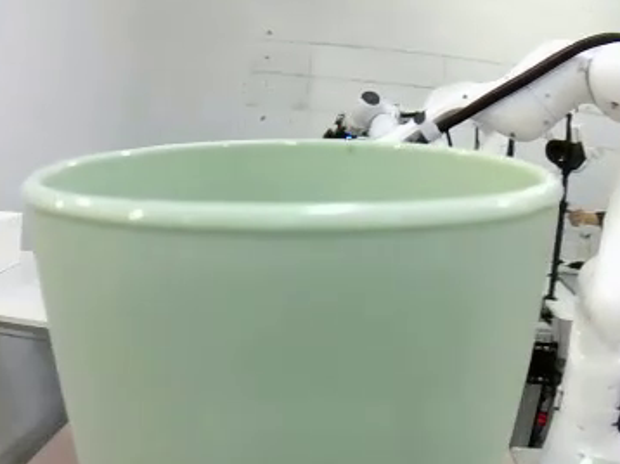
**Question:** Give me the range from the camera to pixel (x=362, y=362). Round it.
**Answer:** 6 centimeters.

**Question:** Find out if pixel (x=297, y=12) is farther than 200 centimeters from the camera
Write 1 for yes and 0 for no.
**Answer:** 1

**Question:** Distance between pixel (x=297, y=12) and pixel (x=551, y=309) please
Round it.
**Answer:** 231 centimeters.

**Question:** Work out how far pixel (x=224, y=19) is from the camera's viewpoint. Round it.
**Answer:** 359 centimeters.

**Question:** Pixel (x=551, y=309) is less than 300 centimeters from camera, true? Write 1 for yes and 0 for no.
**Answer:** 1

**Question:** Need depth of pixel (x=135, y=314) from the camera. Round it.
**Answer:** 6 centimeters.

